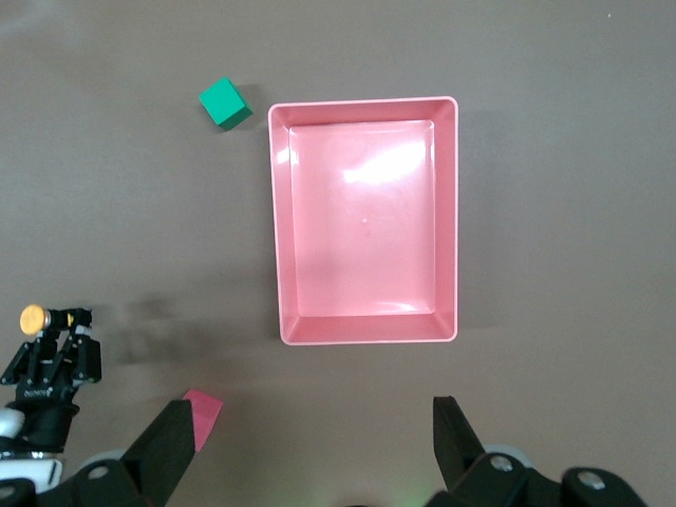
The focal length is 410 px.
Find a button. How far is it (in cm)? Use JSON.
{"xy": [35, 316], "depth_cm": 52.3}
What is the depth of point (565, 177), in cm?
61.7
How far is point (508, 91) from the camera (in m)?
0.60
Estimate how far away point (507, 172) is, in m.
0.62
